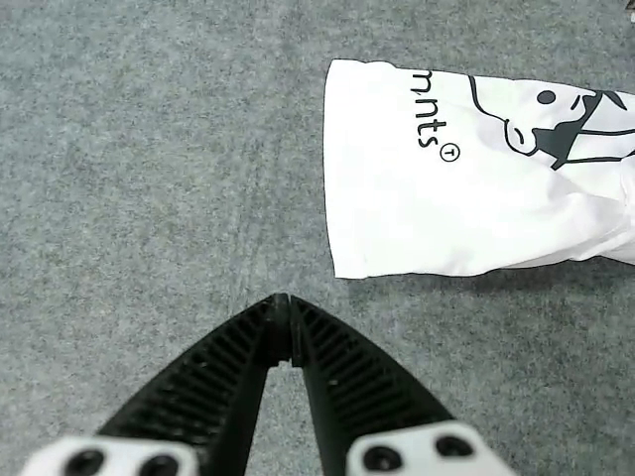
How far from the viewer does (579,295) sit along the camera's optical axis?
0.866ft

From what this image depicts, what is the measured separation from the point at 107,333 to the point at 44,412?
62 mm

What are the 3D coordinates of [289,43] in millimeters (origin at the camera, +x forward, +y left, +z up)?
(326, 12, 137)

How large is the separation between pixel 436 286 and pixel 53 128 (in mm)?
292

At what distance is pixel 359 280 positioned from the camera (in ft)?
0.92

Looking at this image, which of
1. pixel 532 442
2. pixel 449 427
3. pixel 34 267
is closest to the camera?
pixel 449 427

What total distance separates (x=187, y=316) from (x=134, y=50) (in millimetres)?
204

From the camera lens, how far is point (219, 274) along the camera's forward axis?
29.3cm

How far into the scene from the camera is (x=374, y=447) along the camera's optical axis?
2.93 inches

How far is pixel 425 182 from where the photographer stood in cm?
25.3

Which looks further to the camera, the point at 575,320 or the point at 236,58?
the point at 236,58

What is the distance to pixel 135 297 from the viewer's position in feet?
0.97

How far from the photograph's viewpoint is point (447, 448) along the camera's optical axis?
7.6cm

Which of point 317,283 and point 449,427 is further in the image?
point 317,283

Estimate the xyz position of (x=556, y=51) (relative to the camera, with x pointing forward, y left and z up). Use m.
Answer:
(0.300, -0.166, 0.120)

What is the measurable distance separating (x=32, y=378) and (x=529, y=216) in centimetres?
31.6

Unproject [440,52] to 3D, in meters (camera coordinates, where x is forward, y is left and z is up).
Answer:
(0.311, -0.092, 0.124)

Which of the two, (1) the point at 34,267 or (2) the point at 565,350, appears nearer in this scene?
(2) the point at 565,350

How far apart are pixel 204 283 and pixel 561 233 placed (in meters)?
0.21

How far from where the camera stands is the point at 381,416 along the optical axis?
0.09 metres

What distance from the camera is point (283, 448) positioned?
265 mm

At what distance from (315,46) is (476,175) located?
154 mm

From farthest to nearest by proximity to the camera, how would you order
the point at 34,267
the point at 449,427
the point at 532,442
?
the point at 34,267
the point at 532,442
the point at 449,427
